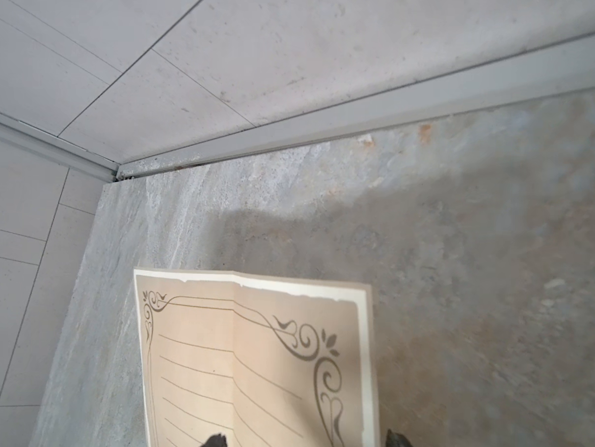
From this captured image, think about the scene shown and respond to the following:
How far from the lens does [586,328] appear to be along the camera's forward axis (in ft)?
0.29

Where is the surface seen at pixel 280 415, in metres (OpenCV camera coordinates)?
(-0.006, 0.065, 0.113)

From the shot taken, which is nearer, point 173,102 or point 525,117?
point 525,117

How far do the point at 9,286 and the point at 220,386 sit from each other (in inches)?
21.69

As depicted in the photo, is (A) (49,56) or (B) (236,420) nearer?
(B) (236,420)

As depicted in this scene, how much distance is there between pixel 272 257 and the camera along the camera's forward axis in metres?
0.20

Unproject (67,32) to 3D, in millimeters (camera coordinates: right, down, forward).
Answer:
(-158, -121, 249)

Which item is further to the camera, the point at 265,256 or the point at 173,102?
the point at 173,102

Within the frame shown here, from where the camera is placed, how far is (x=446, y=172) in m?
0.14

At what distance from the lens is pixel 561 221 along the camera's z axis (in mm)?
102

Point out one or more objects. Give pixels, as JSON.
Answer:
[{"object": "letter", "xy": [254, 366]}]

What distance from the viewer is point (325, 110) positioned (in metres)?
0.22

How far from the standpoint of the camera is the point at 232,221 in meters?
0.24

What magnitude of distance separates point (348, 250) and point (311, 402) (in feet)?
0.24

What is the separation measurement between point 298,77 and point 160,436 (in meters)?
0.22

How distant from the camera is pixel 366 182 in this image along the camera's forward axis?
0.16m

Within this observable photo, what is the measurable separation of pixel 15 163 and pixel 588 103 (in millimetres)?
666

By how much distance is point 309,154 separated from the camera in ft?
0.66
